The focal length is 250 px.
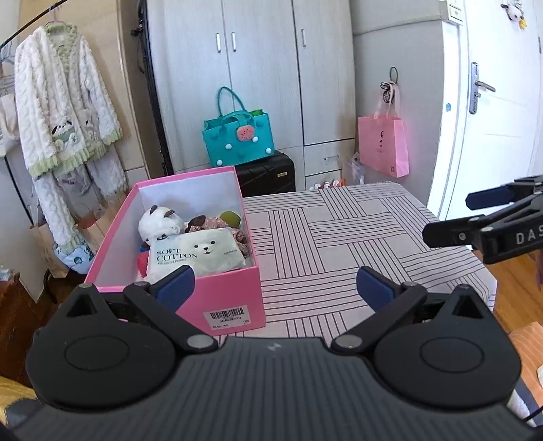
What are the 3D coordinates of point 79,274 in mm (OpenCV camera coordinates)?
(-1234, 416, 1229)

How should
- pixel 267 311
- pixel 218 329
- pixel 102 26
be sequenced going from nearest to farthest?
pixel 218 329 < pixel 267 311 < pixel 102 26

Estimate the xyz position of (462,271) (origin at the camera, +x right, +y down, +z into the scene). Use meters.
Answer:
(0.312, 0.102, 0.323)

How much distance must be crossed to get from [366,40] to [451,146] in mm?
717

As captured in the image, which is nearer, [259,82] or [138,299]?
[138,299]

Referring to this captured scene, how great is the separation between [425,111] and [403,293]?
1.011 meters

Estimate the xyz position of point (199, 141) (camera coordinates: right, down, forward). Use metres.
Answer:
(-0.360, -0.331, 1.164)

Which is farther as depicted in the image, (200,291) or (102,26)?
(102,26)

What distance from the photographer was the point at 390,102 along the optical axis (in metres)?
0.977

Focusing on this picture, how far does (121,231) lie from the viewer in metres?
0.345

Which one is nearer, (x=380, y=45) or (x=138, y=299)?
(x=138, y=299)

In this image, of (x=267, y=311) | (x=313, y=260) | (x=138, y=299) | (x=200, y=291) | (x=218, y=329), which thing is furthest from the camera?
(x=313, y=260)

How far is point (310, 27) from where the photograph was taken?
3.365ft

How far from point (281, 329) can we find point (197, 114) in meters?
1.071

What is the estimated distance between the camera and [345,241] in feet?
1.401

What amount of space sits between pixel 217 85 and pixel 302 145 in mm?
553

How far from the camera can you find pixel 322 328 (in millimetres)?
285

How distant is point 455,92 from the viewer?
69.1cm

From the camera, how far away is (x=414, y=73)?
813 millimetres

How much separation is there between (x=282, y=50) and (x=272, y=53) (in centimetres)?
5.3

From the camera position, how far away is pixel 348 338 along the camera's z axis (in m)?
0.060

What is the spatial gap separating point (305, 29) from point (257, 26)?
0.247 metres

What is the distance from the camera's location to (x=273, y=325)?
0.294 meters
